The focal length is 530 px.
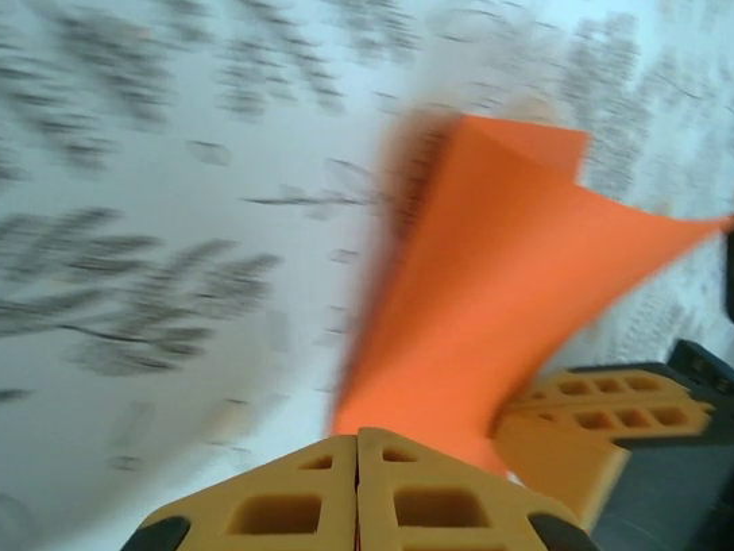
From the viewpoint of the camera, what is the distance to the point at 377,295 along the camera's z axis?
11.6cm

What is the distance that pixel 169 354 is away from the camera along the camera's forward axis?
8.2 cm

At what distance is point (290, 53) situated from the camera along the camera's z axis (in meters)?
0.080

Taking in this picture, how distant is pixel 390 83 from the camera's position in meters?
0.098

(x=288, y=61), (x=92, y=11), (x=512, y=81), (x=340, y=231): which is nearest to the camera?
(x=92, y=11)

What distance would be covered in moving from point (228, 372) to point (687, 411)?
15.3 centimetres

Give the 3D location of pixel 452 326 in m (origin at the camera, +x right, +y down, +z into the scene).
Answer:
(0.021, 0.012, 0.130)

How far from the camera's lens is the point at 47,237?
0.064m

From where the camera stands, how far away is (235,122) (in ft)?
0.254

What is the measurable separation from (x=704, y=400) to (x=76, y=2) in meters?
0.202

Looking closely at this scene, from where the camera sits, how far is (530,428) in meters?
0.175

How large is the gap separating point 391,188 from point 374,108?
1.7cm

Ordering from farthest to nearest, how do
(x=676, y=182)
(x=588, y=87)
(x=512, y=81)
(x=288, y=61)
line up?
1. (x=676, y=182)
2. (x=588, y=87)
3. (x=512, y=81)
4. (x=288, y=61)

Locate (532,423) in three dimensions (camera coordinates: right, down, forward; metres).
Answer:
(0.053, 0.047, 0.174)

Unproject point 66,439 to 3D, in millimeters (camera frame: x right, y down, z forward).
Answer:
(-43, 23, 74)

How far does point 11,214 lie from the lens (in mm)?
60

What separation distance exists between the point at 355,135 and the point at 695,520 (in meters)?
0.157

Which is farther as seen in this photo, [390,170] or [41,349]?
[390,170]

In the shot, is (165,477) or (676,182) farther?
(676,182)

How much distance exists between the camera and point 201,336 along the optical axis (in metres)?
0.086

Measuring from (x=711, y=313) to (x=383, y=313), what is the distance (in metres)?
0.442

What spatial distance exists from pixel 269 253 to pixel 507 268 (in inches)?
2.44

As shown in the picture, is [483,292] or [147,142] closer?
[147,142]
